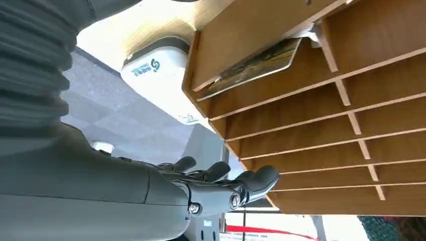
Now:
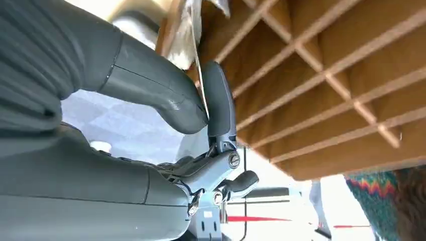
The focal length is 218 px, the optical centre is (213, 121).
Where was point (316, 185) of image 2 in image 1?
hidden
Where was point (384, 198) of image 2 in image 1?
[389, 222]
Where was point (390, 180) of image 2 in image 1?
hidden
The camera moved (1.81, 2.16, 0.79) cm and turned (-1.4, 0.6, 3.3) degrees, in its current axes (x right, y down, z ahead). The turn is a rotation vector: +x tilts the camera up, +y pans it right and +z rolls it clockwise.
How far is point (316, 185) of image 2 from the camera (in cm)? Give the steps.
Match in image 1: hidden, so can't triangulate
Depth ≈ 317.9 cm
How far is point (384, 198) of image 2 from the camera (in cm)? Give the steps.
Match in image 1: (389, 222)
Lens distortion: small
With the camera's turn undone = (389, 222) rotated by (1.4, -0.6, -3.3) degrees = (389, 205)
Parallax in y = 205 - 198 = 7 px, too small to triangulate
Depth ≈ 59.2 cm
